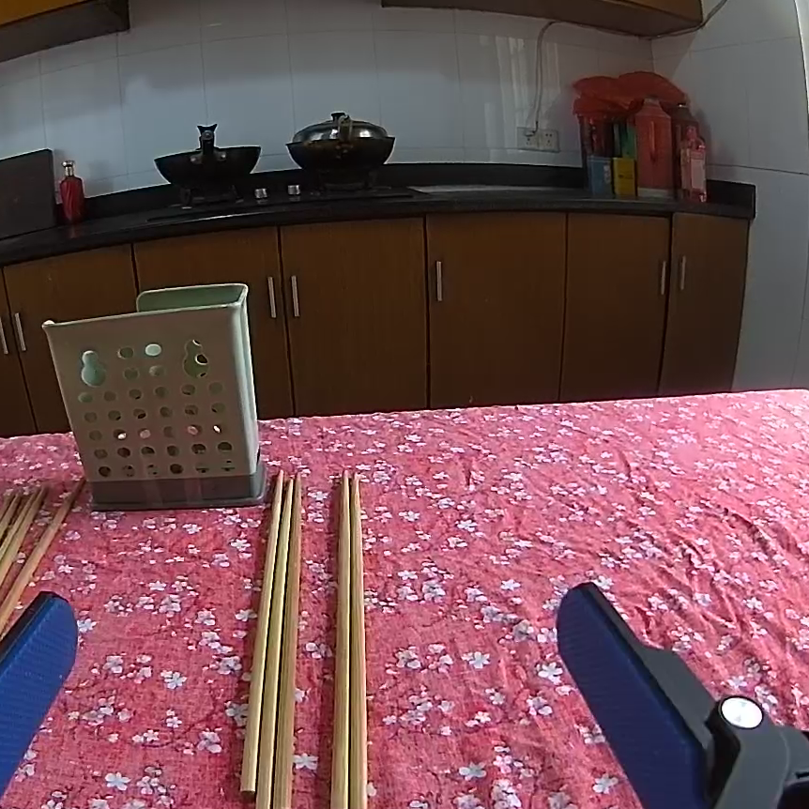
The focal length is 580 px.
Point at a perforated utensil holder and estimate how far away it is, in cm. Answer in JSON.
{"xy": [160, 396], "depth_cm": 37.3}
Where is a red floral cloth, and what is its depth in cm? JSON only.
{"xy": [754, 531], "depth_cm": 31.6}
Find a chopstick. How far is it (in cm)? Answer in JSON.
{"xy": [296, 531], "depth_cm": 36.9}
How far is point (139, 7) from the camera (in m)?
1.590
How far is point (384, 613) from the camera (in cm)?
29.8
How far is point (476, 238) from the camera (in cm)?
147.0
